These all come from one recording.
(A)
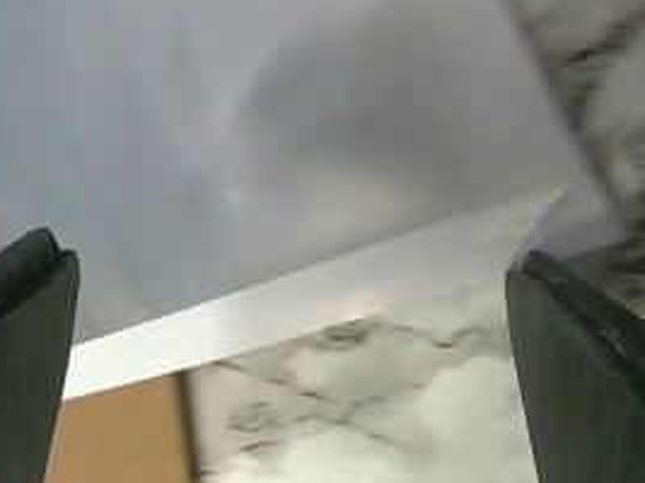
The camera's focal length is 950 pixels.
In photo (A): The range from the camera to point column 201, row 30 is 17.0 cm.
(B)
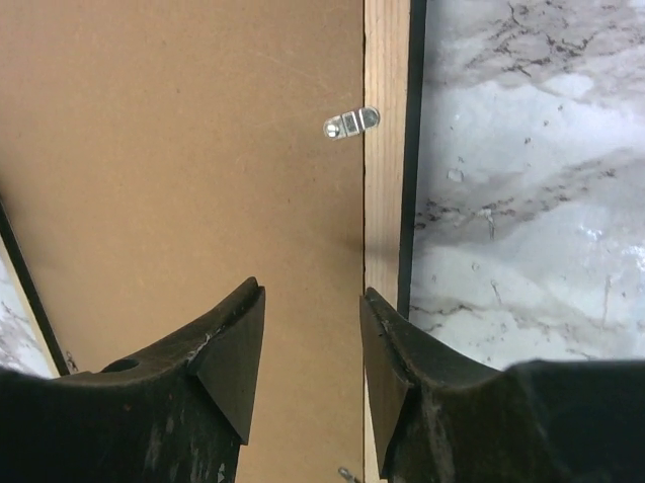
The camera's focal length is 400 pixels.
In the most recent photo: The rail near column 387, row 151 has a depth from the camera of 14.6 cm.
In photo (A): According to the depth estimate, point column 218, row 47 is 16.9 cm from the camera.
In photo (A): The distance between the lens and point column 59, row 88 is 19.3 cm.
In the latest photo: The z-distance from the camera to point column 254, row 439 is 26.0 cm.
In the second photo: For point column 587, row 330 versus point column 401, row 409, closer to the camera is point column 401, row 409.
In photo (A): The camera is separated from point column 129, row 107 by 18.6 cm.
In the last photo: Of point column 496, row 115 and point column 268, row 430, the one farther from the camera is point column 268, row 430.
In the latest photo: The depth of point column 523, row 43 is 12.8 cm.
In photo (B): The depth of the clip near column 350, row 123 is 15.0 cm.
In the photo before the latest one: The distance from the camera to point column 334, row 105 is 16.2 cm.
